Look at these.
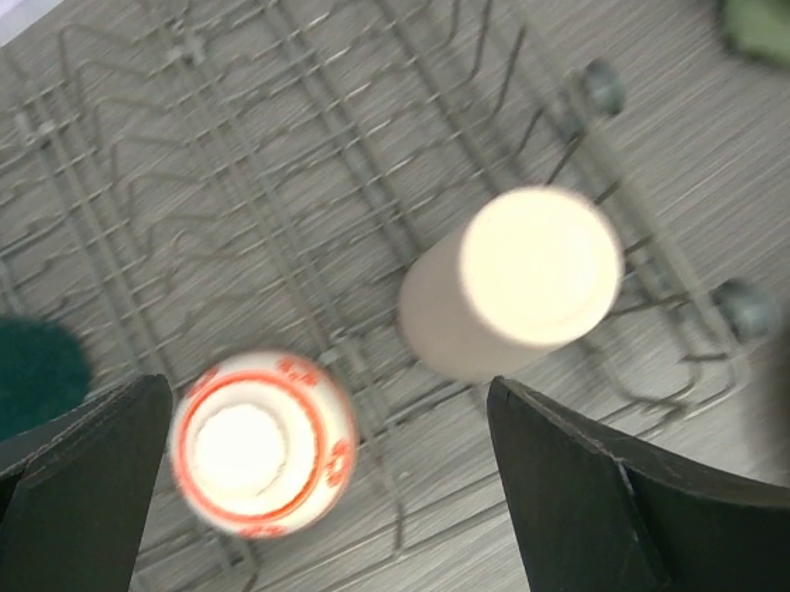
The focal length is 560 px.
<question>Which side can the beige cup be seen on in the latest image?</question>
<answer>right</answer>
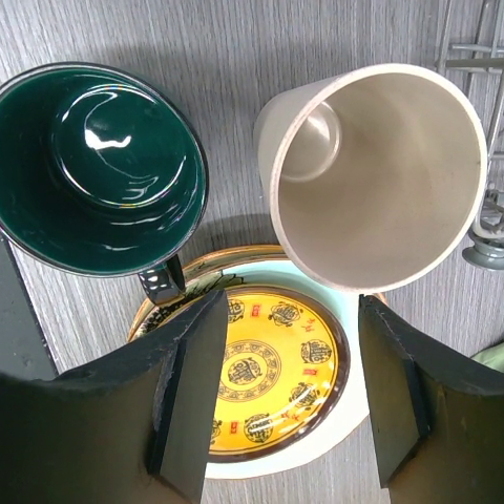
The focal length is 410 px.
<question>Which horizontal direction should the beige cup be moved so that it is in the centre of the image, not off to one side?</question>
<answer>left</answer>
